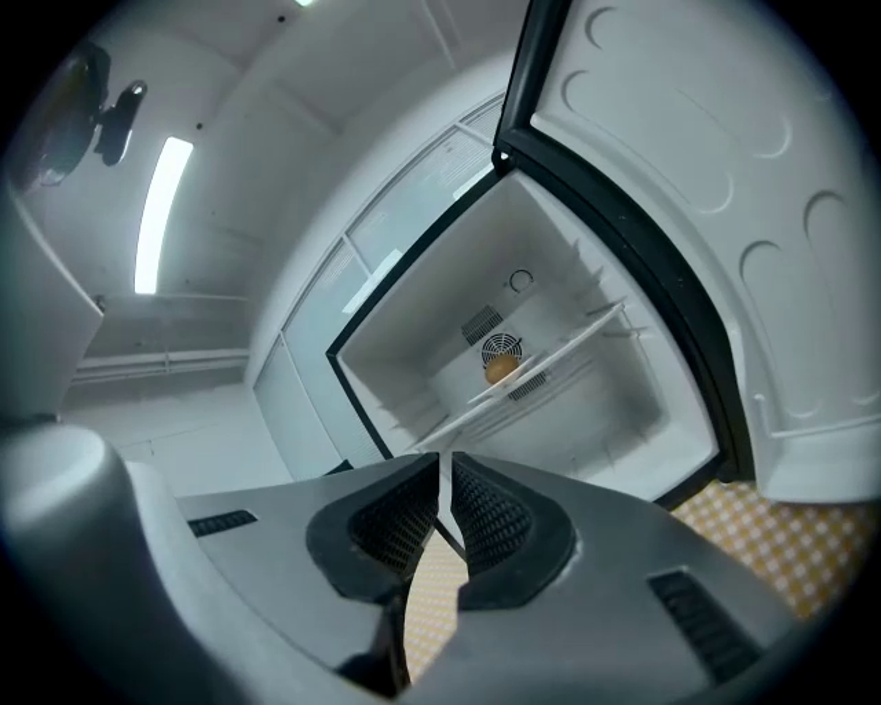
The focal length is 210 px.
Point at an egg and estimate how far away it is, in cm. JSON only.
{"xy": [501, 366], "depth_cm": 30.9}
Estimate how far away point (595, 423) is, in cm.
34.8
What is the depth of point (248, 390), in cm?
203.6
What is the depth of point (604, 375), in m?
0.338
